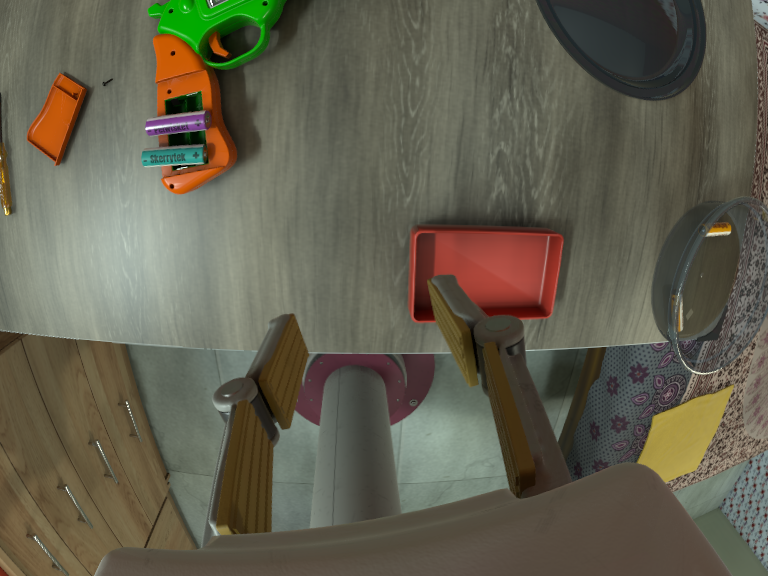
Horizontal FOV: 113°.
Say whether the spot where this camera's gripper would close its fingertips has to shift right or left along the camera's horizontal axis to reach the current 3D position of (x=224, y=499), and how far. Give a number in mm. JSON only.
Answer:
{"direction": "left", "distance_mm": 31}

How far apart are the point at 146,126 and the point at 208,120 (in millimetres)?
49

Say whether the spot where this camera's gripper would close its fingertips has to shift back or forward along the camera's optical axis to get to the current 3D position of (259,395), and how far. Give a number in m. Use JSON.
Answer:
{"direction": "back", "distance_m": 0.041}

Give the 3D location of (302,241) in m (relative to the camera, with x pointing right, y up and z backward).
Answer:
(-0.065, 0.037, -0.307)

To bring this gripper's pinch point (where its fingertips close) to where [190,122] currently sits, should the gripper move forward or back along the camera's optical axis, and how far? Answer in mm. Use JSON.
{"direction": "forward", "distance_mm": 60}

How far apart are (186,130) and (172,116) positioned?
0.016 meters

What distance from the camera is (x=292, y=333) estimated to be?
0.172 meters

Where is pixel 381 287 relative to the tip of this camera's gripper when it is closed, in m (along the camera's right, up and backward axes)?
(0.005, 0.021, -0.154)

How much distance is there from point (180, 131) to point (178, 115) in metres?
0.012

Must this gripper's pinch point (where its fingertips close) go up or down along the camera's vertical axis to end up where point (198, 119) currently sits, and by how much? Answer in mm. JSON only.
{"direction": "up", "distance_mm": 137}

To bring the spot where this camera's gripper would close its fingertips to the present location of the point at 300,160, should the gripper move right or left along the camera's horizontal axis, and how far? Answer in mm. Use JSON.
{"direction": "left", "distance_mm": 57}

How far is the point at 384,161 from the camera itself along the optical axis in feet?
0.951

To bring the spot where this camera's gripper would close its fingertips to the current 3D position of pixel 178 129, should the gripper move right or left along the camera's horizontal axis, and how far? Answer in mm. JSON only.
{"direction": "left", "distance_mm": 138}

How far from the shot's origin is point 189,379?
1158 mm

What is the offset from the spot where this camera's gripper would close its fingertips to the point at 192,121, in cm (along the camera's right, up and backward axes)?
(-12.5, 13.6, -6.0)

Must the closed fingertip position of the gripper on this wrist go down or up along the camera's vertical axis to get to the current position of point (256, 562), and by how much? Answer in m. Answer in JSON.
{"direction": "down", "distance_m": 0.019}

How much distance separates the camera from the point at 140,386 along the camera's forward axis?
115.9cm

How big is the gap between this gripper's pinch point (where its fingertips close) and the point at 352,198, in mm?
157

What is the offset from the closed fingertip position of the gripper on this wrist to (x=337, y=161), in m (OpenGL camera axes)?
(-0.028, 0.118, -0.116)

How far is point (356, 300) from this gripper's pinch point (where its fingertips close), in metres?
0.158
